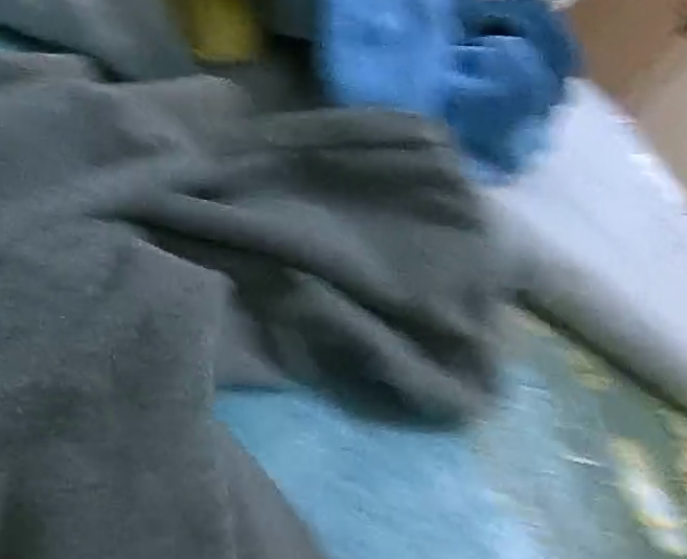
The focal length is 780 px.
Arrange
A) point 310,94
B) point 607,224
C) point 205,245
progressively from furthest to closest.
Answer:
point 607,224 → point 310,94 → point 205,245

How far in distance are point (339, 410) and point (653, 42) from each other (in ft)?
10.495

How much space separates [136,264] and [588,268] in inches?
15.14

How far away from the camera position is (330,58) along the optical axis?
340mm

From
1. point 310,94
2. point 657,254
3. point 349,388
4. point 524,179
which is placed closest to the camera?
point 349,388

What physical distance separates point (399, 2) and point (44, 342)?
0.273 meters

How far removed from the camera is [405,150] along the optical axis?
1.037 ft

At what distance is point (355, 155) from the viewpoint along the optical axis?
31.0 centimetres

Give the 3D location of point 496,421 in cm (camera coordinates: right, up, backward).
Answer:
(7.6, -6.6, -37.2)

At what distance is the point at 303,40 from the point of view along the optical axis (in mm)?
356

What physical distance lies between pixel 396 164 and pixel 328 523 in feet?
0.472

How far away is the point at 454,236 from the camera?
0.319 metres

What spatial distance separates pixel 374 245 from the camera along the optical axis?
303 mm

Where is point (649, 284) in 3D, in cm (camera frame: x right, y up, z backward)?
(25.8, 0.3, -61.9)

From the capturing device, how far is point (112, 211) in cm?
23.5

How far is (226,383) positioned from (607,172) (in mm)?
696

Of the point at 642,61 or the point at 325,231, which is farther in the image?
the point at 642,61

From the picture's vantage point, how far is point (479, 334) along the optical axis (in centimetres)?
32.9

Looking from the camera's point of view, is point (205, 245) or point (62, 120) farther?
point (205, 245)

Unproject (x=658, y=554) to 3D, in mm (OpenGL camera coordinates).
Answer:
(192, -151, -414)

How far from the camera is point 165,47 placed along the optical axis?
0.340m

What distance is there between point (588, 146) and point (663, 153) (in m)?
2.234

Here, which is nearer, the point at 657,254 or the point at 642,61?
the point at 657,254
